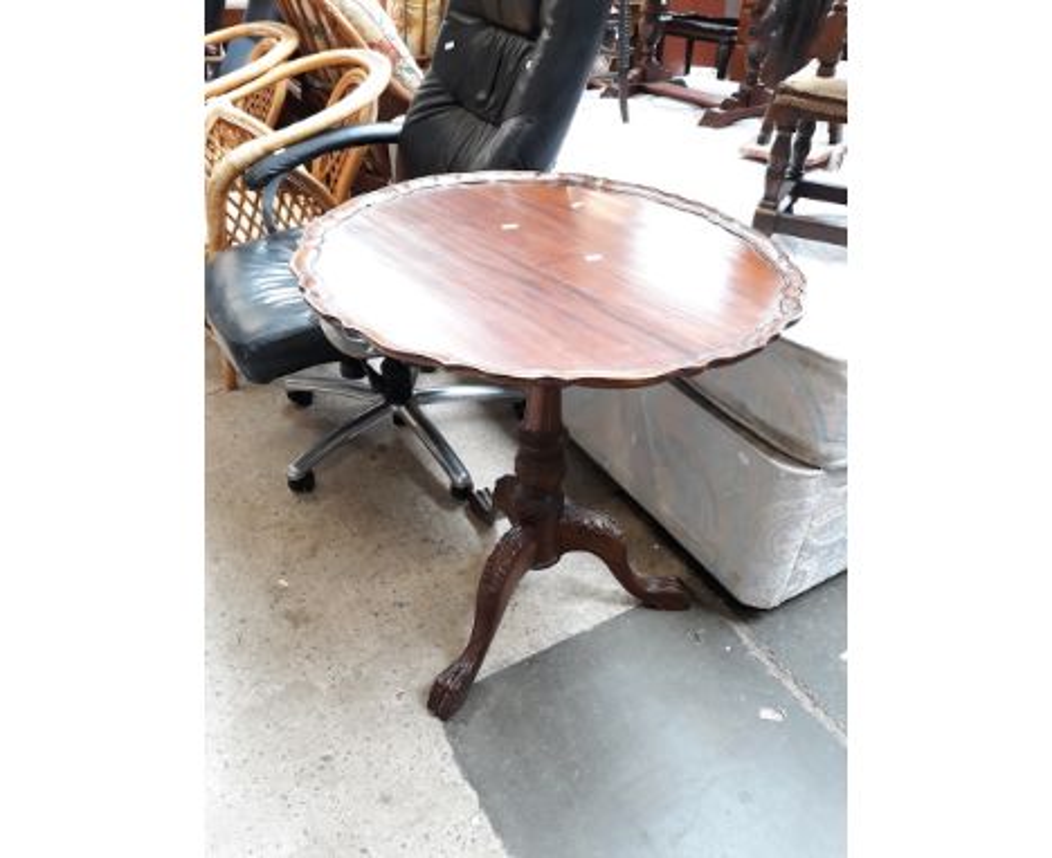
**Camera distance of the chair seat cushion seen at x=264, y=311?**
1.78 m

